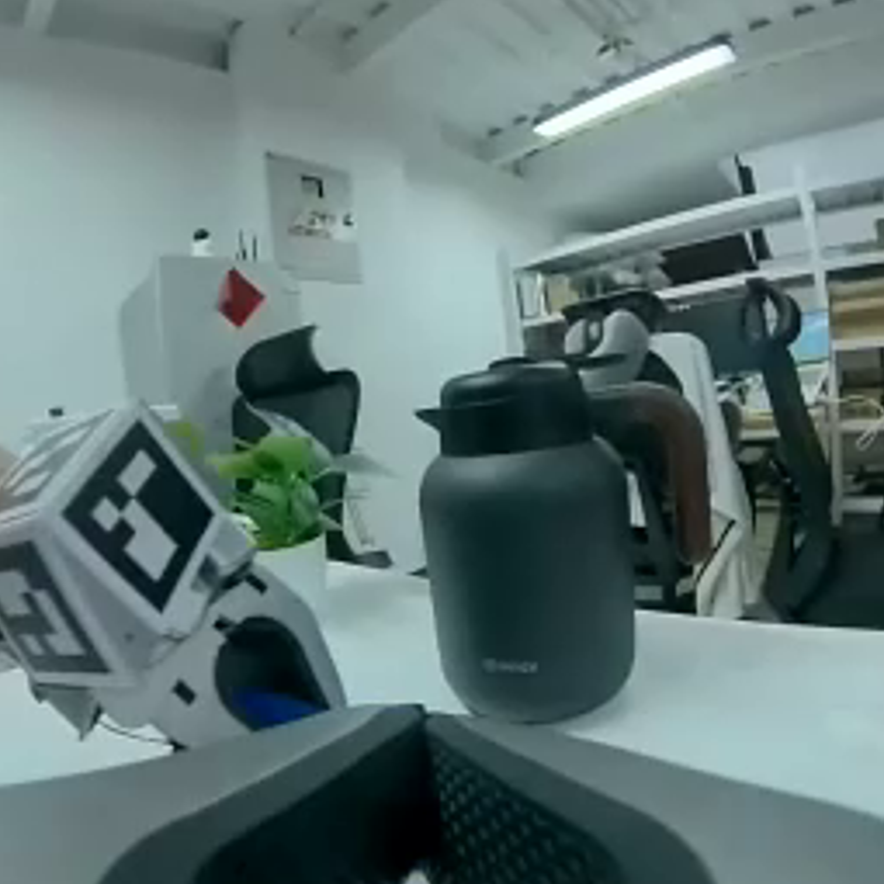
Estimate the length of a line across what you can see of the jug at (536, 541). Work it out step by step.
Physical span ≈ 11.9 cm
Endpoints: (428, 552), (628, 532)
Apparent span = √((628 − 428)² + (552 − 532)²) = 201 px
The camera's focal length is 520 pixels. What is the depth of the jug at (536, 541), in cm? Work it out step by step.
Depth = focal length × physical span / apparent span = 520 × 11.9 / 201 = 30.8 cm
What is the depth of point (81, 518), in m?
0.138
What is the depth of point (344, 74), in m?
2.405
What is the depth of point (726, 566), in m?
1.270
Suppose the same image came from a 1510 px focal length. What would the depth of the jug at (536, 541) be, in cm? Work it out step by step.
Depth = focal length × physical span / apparent span = 1510 × 11.9 / 201 = 89.4 cm
